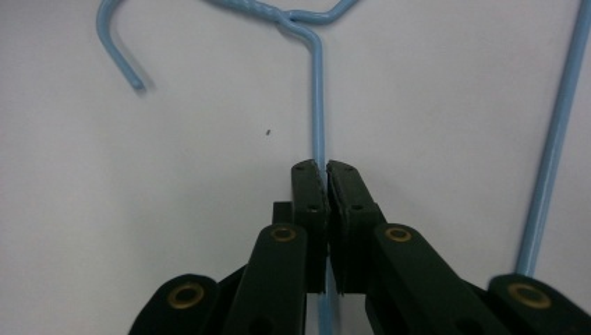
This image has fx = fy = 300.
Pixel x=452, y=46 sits 12.6 cm from the camera.
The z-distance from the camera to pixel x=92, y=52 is 13.7 cm.
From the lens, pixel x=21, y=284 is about 11.1 cm away.
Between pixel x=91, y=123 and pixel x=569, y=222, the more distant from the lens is pixel x=91, y=123.
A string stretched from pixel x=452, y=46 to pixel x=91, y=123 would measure 15.5 cm.
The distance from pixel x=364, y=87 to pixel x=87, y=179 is 11.8 cm.
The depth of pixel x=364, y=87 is 12.3 cm.
